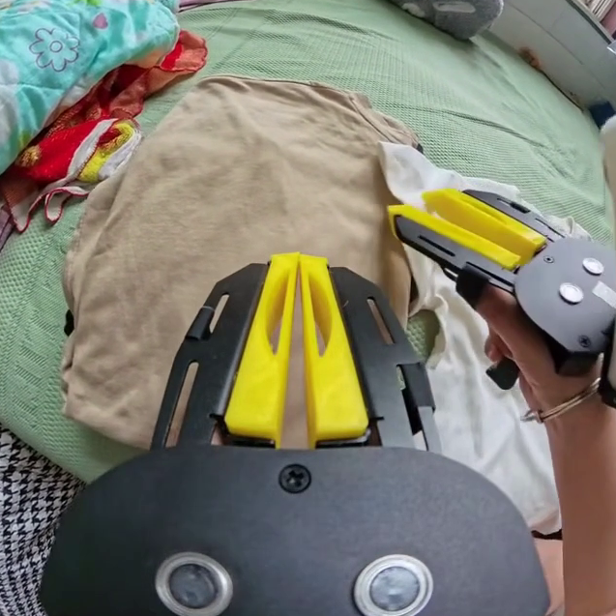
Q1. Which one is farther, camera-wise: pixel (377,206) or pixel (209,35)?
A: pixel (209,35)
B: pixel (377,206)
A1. A

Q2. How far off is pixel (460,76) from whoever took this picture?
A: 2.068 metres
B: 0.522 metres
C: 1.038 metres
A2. B

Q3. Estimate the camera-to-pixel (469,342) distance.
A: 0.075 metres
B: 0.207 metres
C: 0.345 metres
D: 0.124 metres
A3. C

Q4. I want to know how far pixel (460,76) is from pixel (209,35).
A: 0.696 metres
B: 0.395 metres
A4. A

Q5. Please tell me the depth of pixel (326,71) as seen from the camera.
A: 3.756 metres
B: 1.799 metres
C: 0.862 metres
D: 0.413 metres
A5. D

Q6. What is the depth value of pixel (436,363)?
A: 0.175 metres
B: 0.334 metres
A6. B

